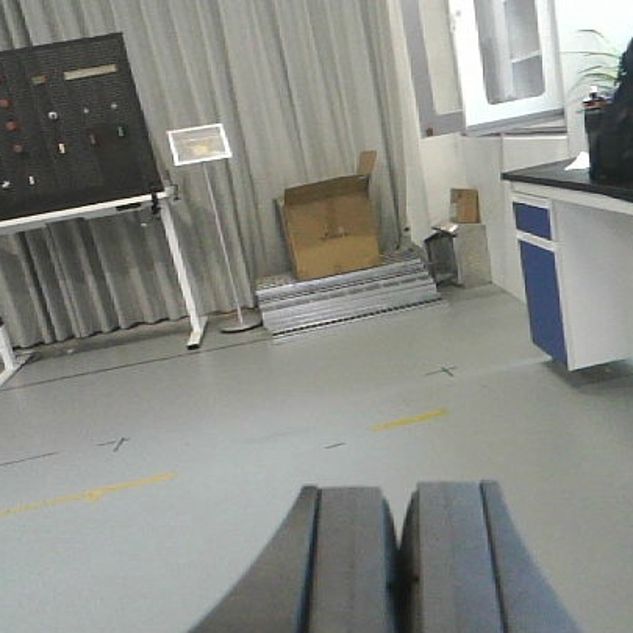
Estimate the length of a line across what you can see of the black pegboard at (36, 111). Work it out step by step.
True span ≈ 75.7 cm
Edges: (25, 49), (53, 208)
Span in pixels = √((53 − 25)² + (208 − 49)²) = 161 px
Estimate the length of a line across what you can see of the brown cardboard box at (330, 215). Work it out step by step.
True span ≈ 50.0 cm
Edges: (285, 217), (374, 214)
Span in pixels = √((374 − 285)² + (217 − 214)²) = 89 px
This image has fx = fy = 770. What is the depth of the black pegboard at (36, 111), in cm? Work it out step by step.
Depth = focal length × true span ÷ span in pixels = 770 × 75.7 ÷ 161 = 362.0 cm
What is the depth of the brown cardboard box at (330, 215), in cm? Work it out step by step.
Depth = focal length × true span ÷ span in pixels = 770 × 50.0 ÷ 89 = 432.6 cm
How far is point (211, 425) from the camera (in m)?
2.988
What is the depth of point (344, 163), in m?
4.874
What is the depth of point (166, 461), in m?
2.703
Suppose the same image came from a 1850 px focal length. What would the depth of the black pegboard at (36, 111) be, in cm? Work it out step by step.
Depth = focal length × true span ÷ span in pixels = 1850 × 75.7 ÷ 161 = 869.8 cm
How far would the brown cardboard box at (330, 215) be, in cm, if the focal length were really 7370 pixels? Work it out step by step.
Depth = focal length × true span ÷ span in pixels = 7370 × 50.0 ÷ 89 = 4140.4 cm
